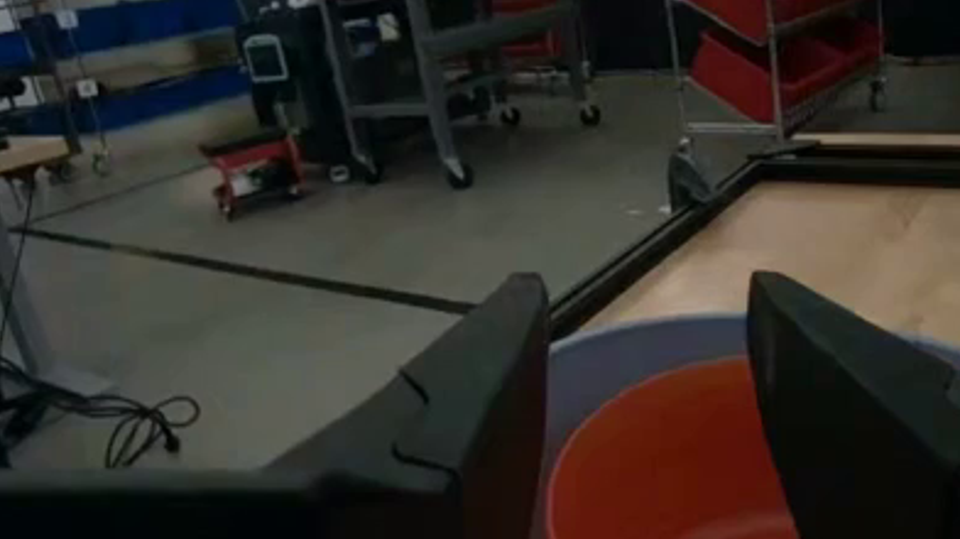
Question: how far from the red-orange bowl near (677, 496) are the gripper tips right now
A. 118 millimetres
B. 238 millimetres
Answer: A. 118 millimetres

